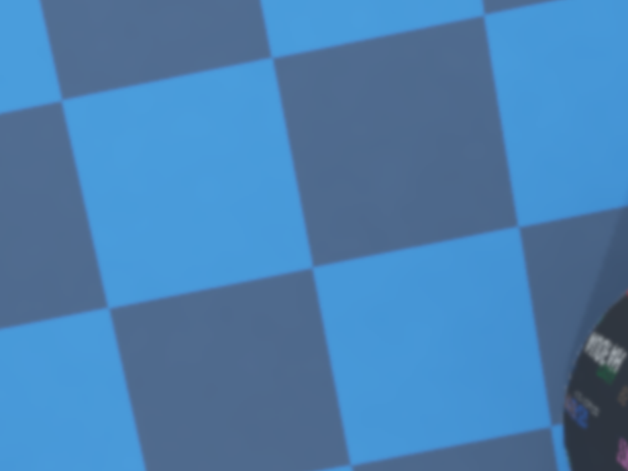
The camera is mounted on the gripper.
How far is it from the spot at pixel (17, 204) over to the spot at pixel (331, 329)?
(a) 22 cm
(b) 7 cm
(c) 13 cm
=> (b) 7 cm
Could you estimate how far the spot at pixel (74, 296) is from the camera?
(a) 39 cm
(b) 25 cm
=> (b) 25 cm
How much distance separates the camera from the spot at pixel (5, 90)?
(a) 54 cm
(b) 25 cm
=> (b) 25 cm
